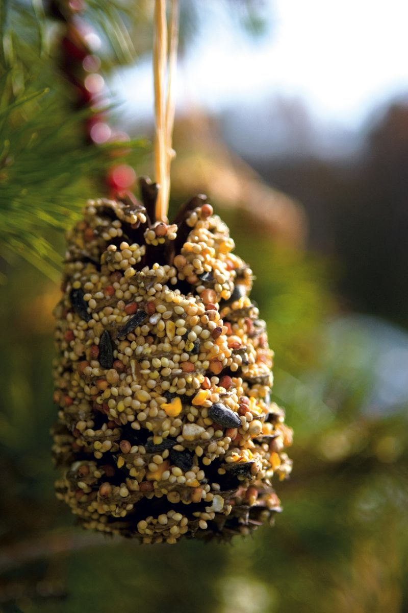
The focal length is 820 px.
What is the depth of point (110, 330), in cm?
22.0
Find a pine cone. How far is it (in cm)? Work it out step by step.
Location: (163, 379)
Edges: (141, 183), (187, 536)
Size in pixels = √((187 - 141)² + (536 - 183)²) = 356 px
Actual size ≈ 9.6 cm
Depth = focal length · actual size / size in pixels = 820 · 9.6 / 356 = 22.1 cm
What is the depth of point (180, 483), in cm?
21.2
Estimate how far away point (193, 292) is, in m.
0.226
